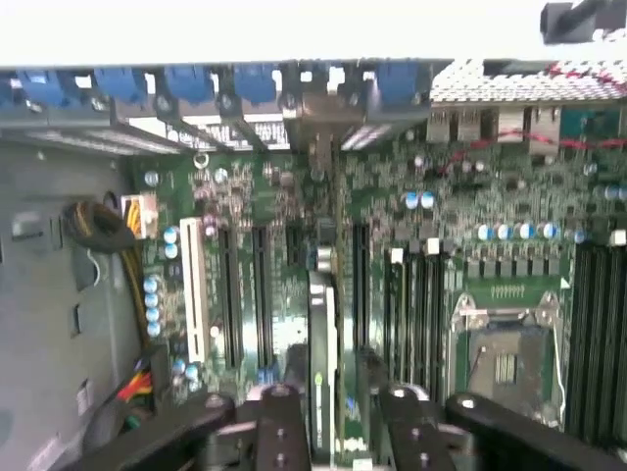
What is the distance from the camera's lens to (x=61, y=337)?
0.562ft

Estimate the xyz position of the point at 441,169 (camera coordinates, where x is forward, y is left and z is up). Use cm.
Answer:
(23.4, -7.8, 4.3)

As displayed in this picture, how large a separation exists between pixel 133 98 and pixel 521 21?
106 mm

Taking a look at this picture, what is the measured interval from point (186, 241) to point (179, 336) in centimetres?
6.3

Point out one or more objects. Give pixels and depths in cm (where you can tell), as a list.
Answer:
- processor socket (505, 358): 25.0 cm
- gpu (322, 352)

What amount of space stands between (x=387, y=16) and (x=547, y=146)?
0.554 ft

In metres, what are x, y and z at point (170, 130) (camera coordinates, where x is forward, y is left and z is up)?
(0.147, 0.054, 0.042)

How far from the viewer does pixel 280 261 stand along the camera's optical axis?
0.787ft

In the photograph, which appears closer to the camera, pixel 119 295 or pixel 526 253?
pixel 119 295

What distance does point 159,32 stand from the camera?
7.9 cm

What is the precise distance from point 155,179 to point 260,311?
0.337ft

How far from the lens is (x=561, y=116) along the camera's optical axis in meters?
0.22

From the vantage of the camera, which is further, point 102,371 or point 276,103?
point 102,371

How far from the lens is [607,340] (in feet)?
0.82

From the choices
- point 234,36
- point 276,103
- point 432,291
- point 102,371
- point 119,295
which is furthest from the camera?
point 432,291

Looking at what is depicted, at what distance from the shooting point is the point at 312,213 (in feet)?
0.78

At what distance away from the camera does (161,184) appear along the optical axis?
23.2cm

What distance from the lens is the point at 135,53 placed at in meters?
0.08
